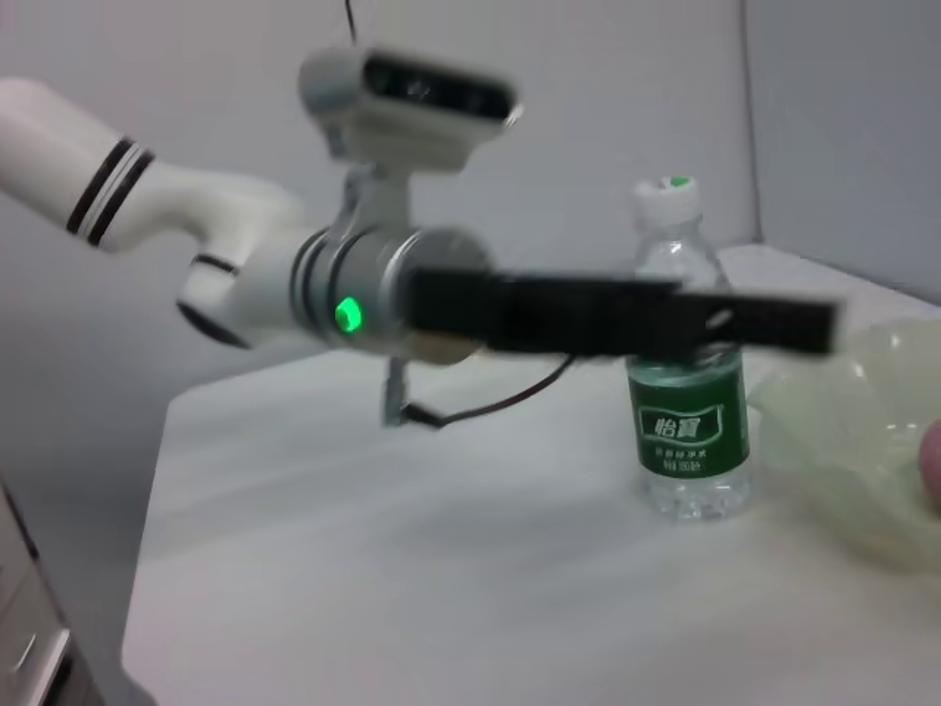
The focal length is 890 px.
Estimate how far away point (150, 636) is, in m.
0.47
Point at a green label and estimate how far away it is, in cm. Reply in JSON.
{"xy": [691, 427], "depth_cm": 45.0}
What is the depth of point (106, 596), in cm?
87.4
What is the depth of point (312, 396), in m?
0.75
